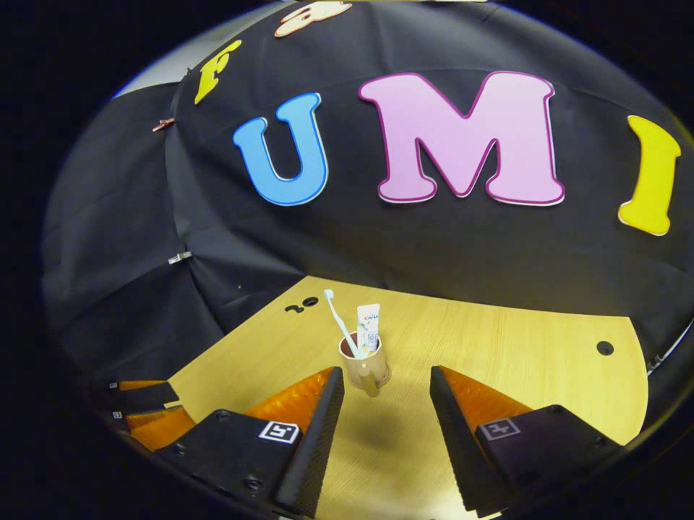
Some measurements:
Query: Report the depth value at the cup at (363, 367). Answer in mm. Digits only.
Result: 339
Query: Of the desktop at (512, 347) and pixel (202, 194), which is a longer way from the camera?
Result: pixel (202, 194)
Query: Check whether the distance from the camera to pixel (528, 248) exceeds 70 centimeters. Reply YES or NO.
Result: NO.
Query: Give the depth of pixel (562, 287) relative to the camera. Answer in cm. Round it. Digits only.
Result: 35
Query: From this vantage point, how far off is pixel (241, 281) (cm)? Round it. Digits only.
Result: 93
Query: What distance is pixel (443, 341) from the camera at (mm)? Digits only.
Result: 440
